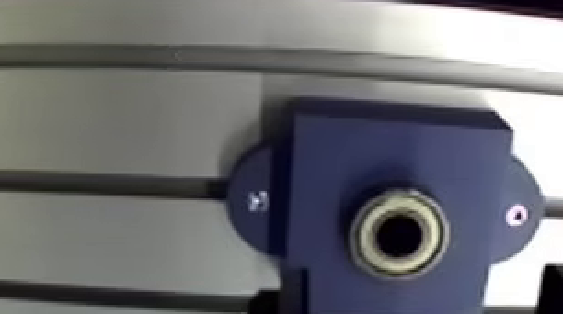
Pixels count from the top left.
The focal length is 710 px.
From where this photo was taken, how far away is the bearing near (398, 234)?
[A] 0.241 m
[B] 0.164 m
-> [A]
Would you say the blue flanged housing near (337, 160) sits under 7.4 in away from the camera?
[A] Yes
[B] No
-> [B]
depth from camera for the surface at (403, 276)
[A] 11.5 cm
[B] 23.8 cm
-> [B]
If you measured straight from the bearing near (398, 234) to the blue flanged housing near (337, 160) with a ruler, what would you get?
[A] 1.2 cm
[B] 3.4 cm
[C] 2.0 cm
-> [B]
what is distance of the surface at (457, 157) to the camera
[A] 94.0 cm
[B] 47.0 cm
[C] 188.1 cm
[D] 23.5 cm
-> [D]
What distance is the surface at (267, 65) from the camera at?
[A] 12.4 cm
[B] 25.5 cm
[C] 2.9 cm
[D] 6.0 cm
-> [B]
